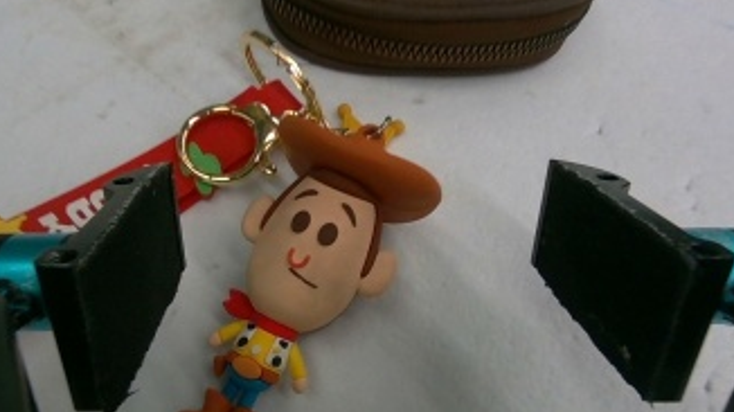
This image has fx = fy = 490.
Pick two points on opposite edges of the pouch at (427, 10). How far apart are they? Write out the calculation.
Real size ≈ 9.8 cm
Edge pixels: (264, 10), (586, 10)
Apparent size = 586 - 264 = 322 px
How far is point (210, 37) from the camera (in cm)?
16.1
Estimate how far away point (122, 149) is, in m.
0.136
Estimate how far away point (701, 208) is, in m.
0.135
